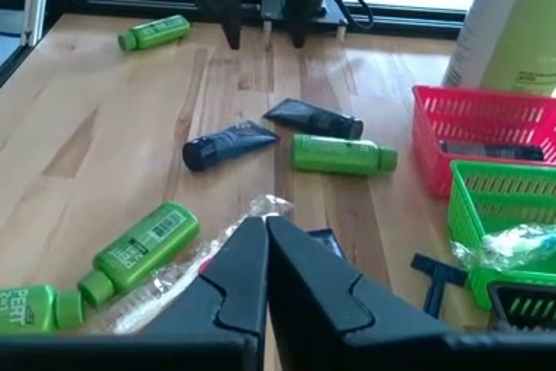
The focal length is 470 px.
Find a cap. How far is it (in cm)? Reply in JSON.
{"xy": [96, 287], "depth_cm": 31.3}
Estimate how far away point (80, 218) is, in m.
0.387
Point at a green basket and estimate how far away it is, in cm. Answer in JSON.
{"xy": [504, 194], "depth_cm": 38.6}
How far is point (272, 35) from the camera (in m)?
0.672
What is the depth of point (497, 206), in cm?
39.2
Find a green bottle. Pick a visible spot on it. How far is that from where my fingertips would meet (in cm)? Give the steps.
Where the fingertips would meet: at (271, 231), depth ≈ 10.9 cm
Green bottle: at (145, 248), depth ≈ 33.6 cm
Ahead = object depth − fingertip depth = 33.6 − 10.9 = 22.7 cm
Right of the fingertips ≈ -6.8 cm
Down from the fingertips ≈ 5.1 cm
Distance = √(ahead² + right² + down²) = √(22.7² + (-6.8)² + 5.1²) = 24.2 cm
